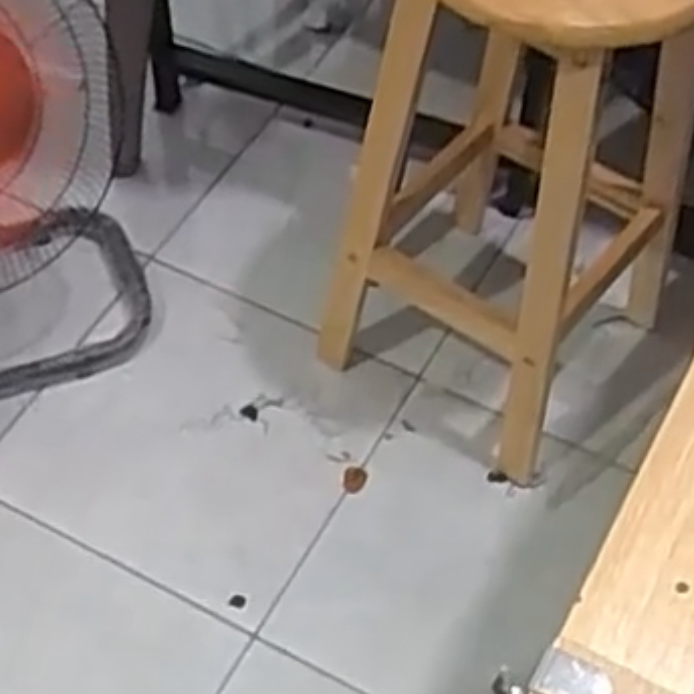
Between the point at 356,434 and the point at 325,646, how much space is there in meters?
0.28

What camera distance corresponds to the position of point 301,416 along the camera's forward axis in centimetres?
153.9

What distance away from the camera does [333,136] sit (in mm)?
1840

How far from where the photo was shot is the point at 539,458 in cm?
150.7

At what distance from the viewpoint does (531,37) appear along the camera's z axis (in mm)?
1056

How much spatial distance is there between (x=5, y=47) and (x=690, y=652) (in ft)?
4.99

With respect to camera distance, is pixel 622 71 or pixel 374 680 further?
pixel 622 71

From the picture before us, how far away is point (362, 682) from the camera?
1.33m

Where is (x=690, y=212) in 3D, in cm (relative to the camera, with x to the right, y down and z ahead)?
(46.5, -17.9, 168.5)

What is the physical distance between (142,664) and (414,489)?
387 millimetres

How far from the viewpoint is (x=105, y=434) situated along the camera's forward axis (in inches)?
60.72

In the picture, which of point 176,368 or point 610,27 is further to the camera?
point 176,368

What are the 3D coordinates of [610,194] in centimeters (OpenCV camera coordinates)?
(31.9, -18.2, 150.9)

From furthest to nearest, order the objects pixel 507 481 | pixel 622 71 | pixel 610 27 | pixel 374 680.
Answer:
1. pixel 622 71
2. pixel 507 481
3. pixel 374 680
4. pixel 610 27

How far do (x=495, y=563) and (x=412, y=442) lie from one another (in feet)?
0.60

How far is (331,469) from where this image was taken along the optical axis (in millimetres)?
1495

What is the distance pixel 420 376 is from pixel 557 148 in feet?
1.53

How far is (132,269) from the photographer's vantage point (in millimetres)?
1646

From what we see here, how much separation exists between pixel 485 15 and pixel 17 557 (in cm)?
80.6

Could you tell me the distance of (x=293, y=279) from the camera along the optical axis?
5.507 feet

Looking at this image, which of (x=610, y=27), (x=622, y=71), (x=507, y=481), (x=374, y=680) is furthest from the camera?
(x=622, y=71)

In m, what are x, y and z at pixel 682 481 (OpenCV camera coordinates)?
(0.142, 0.058, 0.519)
